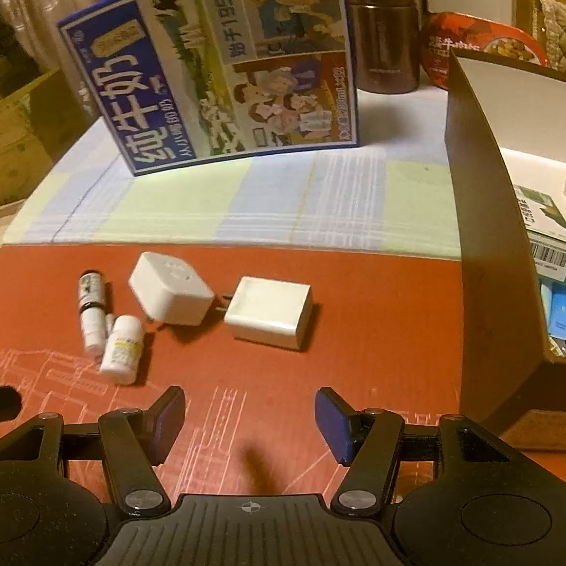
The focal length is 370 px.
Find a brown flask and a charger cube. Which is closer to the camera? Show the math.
Brown flask: pixel (382, 34), depth ≈ 36.3 cm
Charger cube: pixel (268, 312), depth ≈ 24.0 cm
Compare the depths: 24.0 < 36.3
Closer: charger cube
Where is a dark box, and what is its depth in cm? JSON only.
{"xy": [490, 263], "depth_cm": 17.0}
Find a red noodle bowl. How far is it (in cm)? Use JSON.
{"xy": [474, 38], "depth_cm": 33.0}
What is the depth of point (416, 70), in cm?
40.5
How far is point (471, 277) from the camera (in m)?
0.22
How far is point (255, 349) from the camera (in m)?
0.25
